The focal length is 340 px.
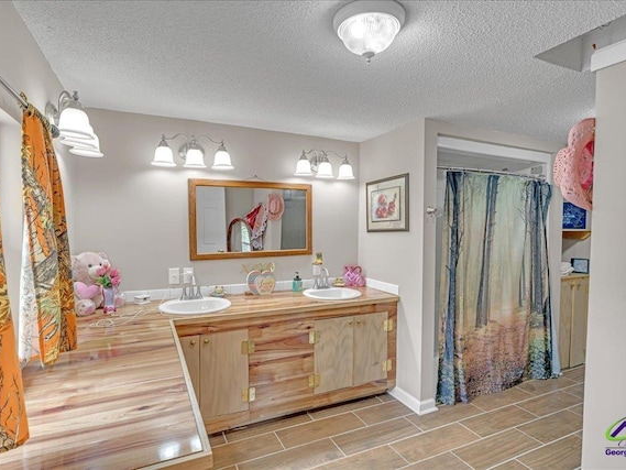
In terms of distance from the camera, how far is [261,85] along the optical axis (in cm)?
196

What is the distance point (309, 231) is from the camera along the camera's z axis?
312cm

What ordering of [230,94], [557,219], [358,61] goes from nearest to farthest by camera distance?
1. [358,61]
2. [230,94]
3. [557,219]

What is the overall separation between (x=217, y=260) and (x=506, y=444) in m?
2.43

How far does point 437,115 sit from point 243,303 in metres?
2.00

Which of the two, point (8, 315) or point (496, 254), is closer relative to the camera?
point (8, 315)

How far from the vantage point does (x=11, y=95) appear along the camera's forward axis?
1.16m

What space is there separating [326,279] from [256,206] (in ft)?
2.97

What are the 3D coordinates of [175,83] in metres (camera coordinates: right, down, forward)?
(-0.79, -0.88, 1.94)

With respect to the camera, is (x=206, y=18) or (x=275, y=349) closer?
(x=206, y=18)

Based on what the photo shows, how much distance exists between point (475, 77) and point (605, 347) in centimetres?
148

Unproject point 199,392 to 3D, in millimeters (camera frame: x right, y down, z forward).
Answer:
(-744, 1032, 2207)

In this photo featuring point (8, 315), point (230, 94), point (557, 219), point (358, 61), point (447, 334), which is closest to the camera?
point (8, 315)

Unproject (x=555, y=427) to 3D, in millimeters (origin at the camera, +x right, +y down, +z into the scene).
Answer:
(1711, 1361, 2399)

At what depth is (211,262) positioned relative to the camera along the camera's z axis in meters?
2.78

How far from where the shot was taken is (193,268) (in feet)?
8.89

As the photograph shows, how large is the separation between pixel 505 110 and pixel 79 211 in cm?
308

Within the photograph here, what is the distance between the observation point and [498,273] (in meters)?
2.95

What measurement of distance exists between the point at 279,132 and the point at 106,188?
144 cm

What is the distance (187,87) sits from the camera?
2000 millimetres

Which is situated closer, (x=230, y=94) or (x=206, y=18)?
(x=206, y=18)

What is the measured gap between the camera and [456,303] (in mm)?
2760

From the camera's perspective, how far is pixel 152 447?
2.93 feet
